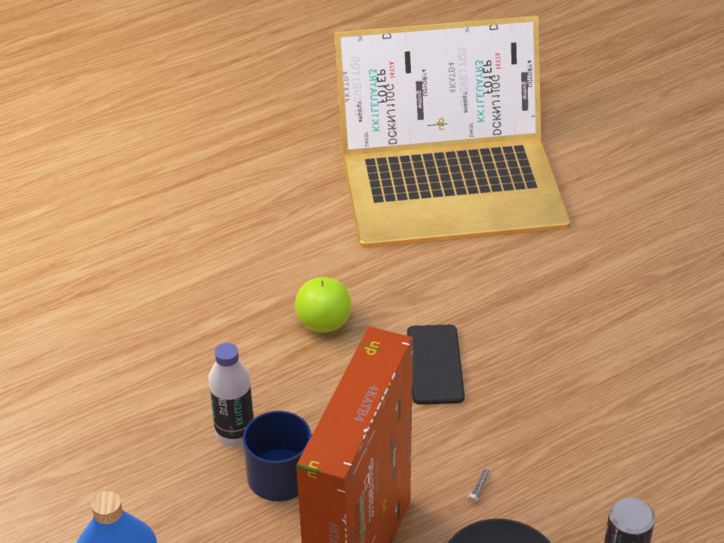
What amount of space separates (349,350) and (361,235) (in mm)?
235

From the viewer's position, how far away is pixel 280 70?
2593 millimetres

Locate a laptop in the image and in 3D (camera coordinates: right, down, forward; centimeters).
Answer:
[445, 131], at (13.7, -23.0, 239.8)

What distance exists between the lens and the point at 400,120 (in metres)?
2.38

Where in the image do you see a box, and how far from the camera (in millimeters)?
(361, 449), 1566 millimeters

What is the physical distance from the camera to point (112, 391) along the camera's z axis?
2.03m

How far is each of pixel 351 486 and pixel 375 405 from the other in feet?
0.31

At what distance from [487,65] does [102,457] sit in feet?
2.98

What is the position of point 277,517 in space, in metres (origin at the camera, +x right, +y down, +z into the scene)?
(-0.108, 0.315, 1.865)

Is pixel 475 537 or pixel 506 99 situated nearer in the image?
pixel 475 537

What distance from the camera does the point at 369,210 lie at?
90.11 inches

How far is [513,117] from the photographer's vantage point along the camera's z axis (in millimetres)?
2404

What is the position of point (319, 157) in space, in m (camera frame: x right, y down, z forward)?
(-0.070, -0.187, 2.408)

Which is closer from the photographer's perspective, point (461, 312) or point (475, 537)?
point (475, 537)

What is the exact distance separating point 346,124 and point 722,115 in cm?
64.6

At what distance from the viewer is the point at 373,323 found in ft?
6.96

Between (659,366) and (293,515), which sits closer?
(293,515)

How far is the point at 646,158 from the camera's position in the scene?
2.40 metres

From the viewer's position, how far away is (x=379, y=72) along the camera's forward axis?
2.35m
